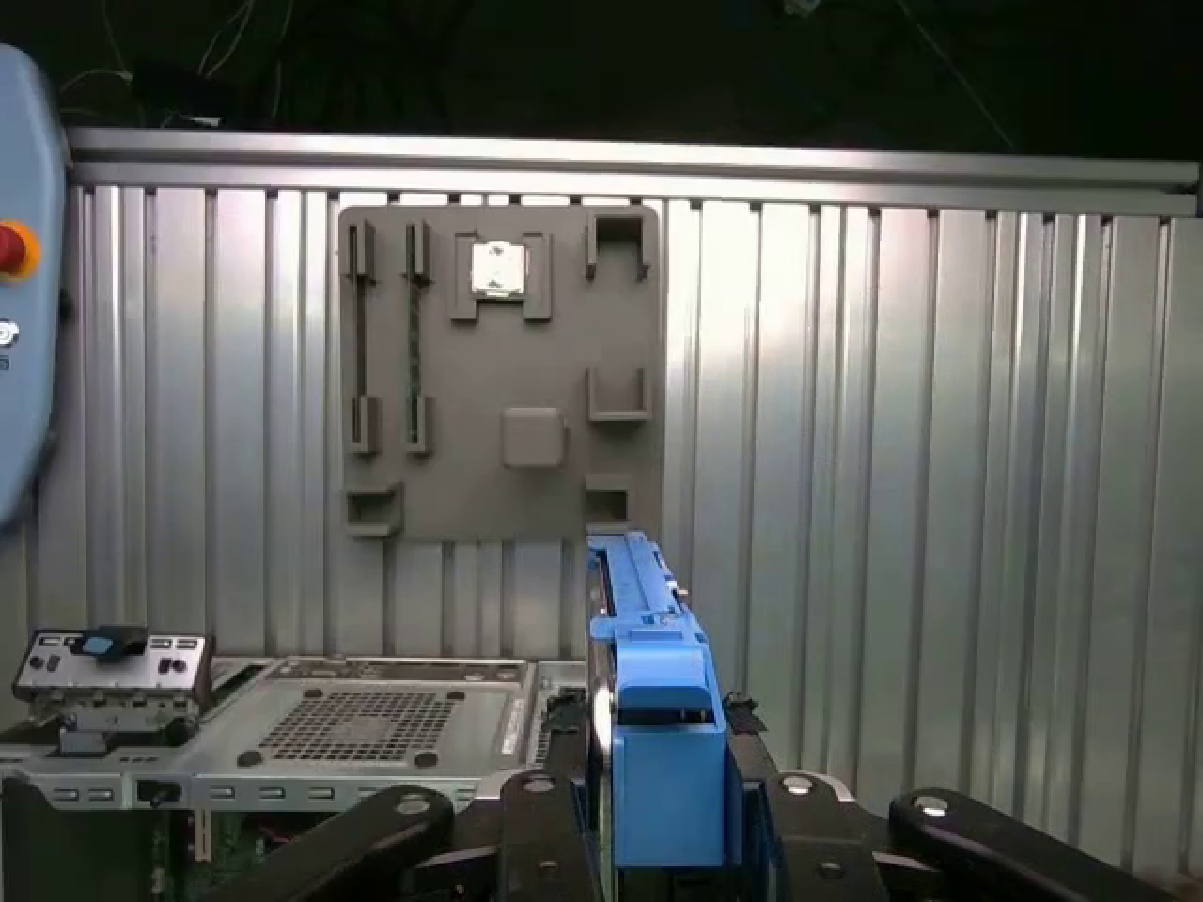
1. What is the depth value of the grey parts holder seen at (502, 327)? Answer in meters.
around 0.480m
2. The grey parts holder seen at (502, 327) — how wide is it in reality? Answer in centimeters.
around 20.4cm
